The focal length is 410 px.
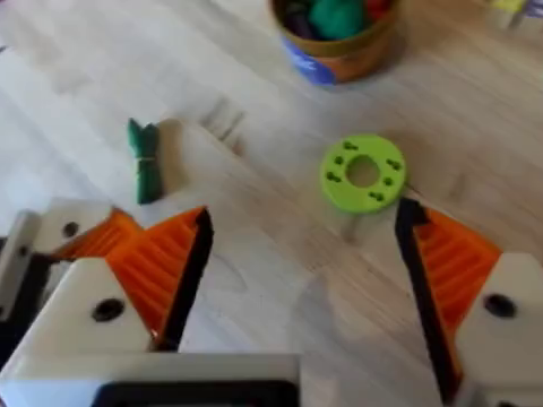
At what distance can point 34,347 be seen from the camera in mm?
127

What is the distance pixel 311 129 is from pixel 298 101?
4.3cm

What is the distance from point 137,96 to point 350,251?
0.341 metres

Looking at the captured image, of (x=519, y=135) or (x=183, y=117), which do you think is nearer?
(x=519, y=135)

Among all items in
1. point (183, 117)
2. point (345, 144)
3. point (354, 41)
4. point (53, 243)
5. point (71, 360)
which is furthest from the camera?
point (183, 117)

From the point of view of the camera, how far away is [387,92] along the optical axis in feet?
1.592

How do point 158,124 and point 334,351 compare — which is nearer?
point 334,351

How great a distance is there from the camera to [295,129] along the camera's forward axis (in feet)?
1.618

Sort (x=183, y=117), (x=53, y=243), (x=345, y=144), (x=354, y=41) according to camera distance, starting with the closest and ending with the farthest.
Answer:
1. (x=53, y=243)
2. (x=354, y=41)
3. (x=345, y=144)
4. (x=183, y=117)

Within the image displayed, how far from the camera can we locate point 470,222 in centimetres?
42.2

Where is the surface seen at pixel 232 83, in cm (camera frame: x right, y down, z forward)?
(-4.9, -15.4, 52.9)

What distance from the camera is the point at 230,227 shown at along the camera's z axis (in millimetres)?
473

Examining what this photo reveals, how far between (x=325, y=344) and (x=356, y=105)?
0.272 metres

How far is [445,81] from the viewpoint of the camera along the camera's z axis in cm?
47.5

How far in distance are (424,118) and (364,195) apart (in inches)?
4.82

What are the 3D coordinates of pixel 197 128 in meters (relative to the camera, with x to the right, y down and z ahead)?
(-0.092, -0.094, 0.519)

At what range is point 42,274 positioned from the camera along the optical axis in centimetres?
30.5

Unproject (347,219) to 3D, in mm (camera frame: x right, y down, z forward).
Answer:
(83, 18, 449)

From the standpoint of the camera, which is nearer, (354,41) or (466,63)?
(354,41)

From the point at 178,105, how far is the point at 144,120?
0.047 metres

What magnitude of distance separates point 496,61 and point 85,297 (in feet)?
1.645

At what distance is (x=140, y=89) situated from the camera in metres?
0.553

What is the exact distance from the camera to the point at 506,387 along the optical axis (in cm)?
10.8
